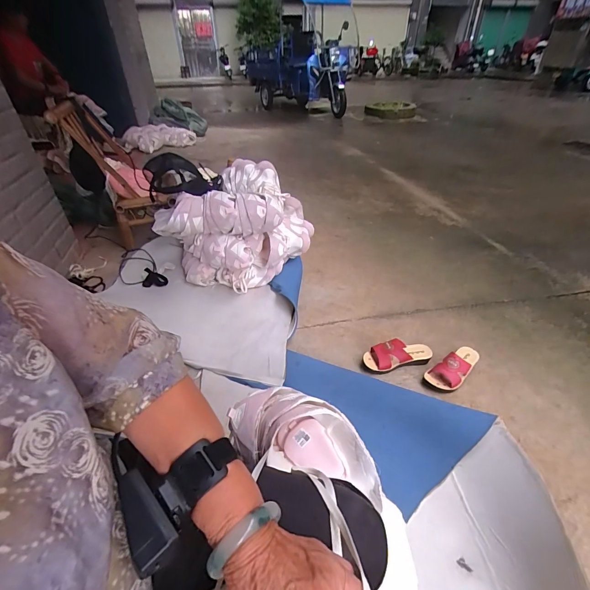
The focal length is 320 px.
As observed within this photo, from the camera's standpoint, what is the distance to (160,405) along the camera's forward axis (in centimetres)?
27.3

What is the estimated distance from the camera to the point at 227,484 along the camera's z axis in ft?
0.85

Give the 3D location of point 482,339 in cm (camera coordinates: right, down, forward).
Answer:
(65.2, 15.7, 111.9)

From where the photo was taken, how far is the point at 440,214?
202.5 centimetres

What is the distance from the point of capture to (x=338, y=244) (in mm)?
1654

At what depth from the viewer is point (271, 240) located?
1173 millimetres

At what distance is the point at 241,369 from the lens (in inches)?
37.44

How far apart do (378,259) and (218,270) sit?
2.535ft

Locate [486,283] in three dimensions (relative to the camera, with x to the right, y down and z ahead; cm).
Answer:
(83.7, -5.1, 140.2)

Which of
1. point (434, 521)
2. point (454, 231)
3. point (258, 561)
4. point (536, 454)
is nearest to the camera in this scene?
point (258, 561)

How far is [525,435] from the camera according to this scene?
0.83 m

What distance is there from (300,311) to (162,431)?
0.94 meters

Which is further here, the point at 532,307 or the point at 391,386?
the point at 532,307

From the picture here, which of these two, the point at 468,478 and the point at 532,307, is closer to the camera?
the point at 468,478

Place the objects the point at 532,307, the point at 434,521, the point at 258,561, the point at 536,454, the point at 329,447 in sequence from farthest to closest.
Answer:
the point at 532,307
the point at 536,454
the point at 434,521
the point at 329,447
the point at 258,561

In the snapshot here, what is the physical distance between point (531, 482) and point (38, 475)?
850mm

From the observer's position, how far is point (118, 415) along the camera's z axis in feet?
0.90

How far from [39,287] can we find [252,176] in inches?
43.96

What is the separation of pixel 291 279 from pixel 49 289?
1133 millimetres

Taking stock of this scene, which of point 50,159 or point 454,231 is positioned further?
point 50,159

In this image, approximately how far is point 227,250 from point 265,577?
1.02 m

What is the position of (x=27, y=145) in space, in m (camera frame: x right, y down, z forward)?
(-0.924, -0.517, 1.109)

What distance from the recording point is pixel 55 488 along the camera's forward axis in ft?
0.62
